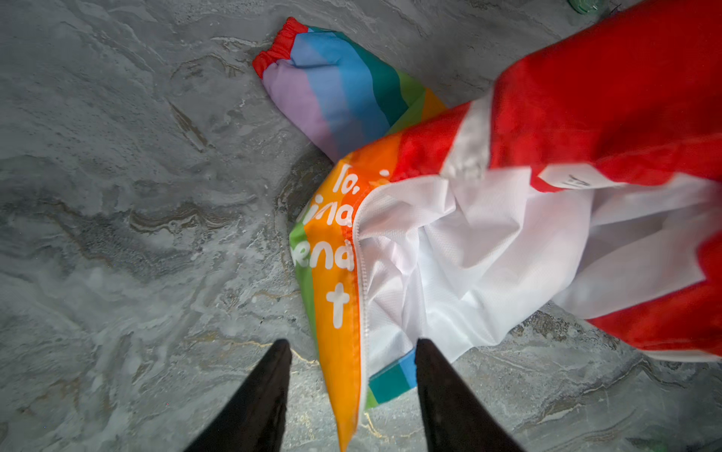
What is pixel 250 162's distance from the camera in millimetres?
248

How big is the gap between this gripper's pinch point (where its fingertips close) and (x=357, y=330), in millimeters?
54

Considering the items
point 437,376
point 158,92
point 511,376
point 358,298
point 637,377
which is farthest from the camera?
point 637,377

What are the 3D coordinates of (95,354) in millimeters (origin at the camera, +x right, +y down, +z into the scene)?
(-205, 105, 199)

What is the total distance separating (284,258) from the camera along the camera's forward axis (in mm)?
245

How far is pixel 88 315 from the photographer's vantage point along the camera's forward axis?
20.1 cm

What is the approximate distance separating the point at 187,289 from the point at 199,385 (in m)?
0.08

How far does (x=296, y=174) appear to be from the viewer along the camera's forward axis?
0.849 feet

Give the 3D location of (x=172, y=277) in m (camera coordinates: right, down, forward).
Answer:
(-0.159, 0.052, 0.219)

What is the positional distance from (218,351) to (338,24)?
34.2cm

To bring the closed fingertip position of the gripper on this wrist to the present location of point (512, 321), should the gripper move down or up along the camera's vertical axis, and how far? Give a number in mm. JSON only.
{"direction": "down", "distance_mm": 32}

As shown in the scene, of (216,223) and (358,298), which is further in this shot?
(216,223)

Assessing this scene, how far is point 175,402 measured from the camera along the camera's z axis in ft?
0.68

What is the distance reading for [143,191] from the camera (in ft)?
0.73

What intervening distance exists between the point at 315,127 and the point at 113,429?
28.8 centimetres

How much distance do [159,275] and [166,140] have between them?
0.11m

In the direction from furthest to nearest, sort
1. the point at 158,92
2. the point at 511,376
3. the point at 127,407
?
the point at 511,376, the point at 158,92, the point at 127,407

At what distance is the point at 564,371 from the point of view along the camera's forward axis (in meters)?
0.32

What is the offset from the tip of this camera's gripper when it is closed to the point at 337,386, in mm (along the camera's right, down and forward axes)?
(-10, 45, 55)

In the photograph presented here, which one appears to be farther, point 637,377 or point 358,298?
point 637,377

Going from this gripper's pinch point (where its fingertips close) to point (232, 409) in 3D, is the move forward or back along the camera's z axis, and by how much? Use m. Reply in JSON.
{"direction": "back", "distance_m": 0.034}

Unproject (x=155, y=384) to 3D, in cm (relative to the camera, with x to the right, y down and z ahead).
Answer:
(-16.4, 13.1, 20.7)

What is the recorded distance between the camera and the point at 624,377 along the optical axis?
1.114 feet

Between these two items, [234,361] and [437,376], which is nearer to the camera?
[437,376]

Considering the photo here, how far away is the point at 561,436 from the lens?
11.89 inches

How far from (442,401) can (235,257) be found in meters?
0.21

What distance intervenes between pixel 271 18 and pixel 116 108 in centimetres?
17.2
